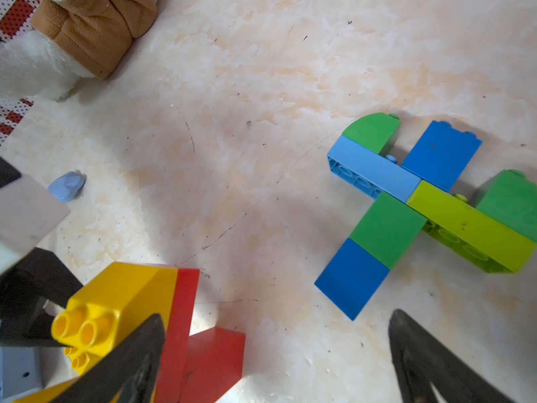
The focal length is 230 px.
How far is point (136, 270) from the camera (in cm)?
11.0
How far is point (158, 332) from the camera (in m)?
0.093
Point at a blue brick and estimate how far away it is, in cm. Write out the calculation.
Pixel: (443, 151)
Endpoints: (424, 179), (457, 130)
Apparent size = √((457 − 424)² + (179 − 130)²) = 59 px
True size ≈ 3.8 cm
Distance = focal length × true size / apparent size = 230 × 3.8 / 59 = 14.8 cm
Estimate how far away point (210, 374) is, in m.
0.151
